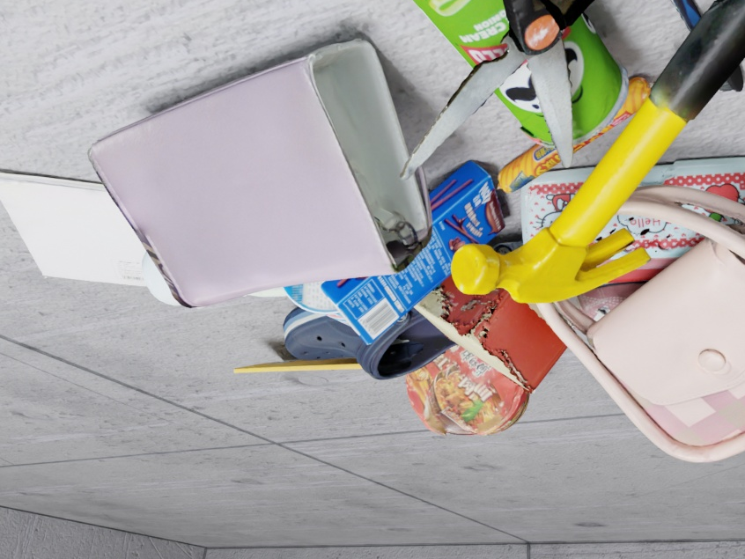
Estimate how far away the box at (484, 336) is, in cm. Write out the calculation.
Endpoints: (437, 288), (554, 365)
Real size: about 12.2 cm
Apparent size = sqrt((554 - 437)^2 + (365 - 288)^2) = 140 px
Focal length: about 810 px
Distance = focal length * real size / apparent size = 810 * 12.2 / 140 = 70.6 cm
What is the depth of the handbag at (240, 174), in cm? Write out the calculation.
Endpoints: (140, 242), (405, 139)
Real size: about 19.4 cm
Apparent size = sqrt((405 - 140)^2 + (242 - 139)^2) = 284 px
Distance = focal length * real size / apparent size = 810 * 19.4 / 284 = 55.3 cm
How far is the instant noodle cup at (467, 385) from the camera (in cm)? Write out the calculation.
Endpoints: (407, 392), (529, 392)
Real size: about 14.2 cm
Apparent size = 529 - 407 = 122 px
Distance = focal length * real size / apparent size = 810 * 14.2 / 122 = 94.3 cm
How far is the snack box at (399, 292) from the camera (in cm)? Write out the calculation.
Endpoints: (342, 315), (494, 183)
Real size: about 16.3 cm
Apparent size = sqrt((494 - 342)^2 + (315 - 183)^2) = 201 px
Distance = focal length * real size / apparent size = 810 * 16.3 / 201 = 65.7 cm
